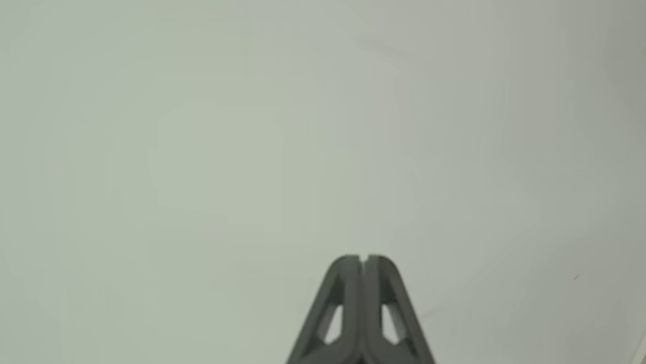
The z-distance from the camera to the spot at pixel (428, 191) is 58.9 cm.
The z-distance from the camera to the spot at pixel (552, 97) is 53.3 cm.
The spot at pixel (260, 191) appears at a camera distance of 60.1 cm.
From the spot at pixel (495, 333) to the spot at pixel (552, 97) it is 31.2 cm.
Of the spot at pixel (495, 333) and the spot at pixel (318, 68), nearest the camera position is the spot at pixel (318, 68).
